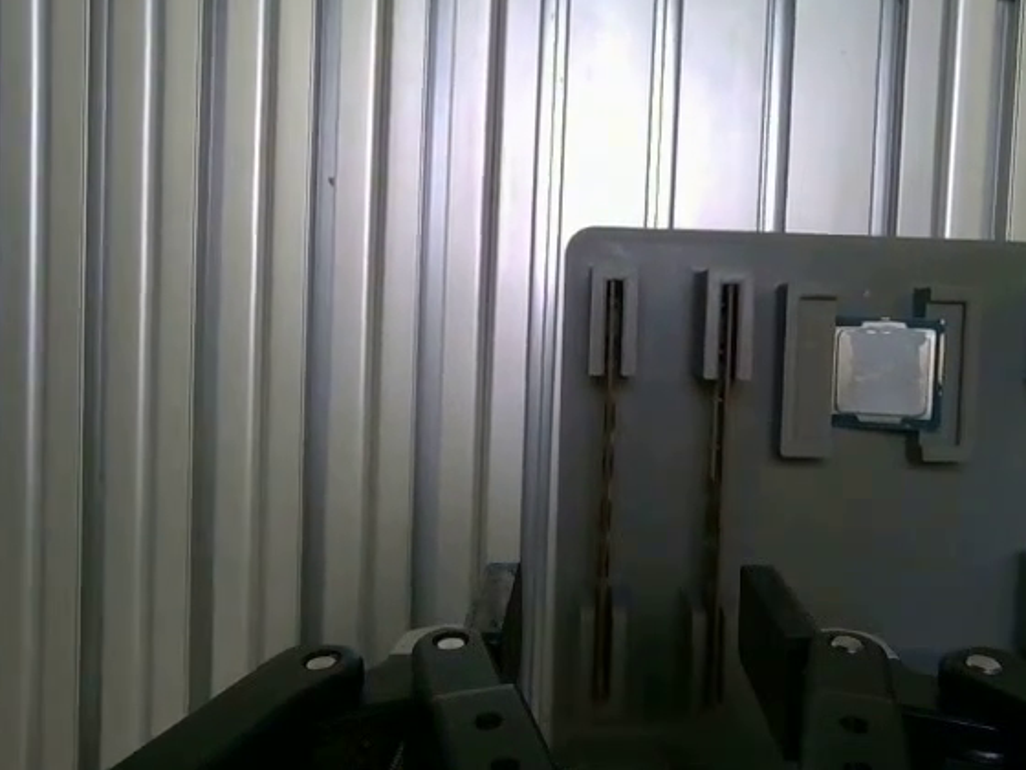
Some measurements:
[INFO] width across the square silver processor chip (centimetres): 3
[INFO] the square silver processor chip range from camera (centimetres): 24
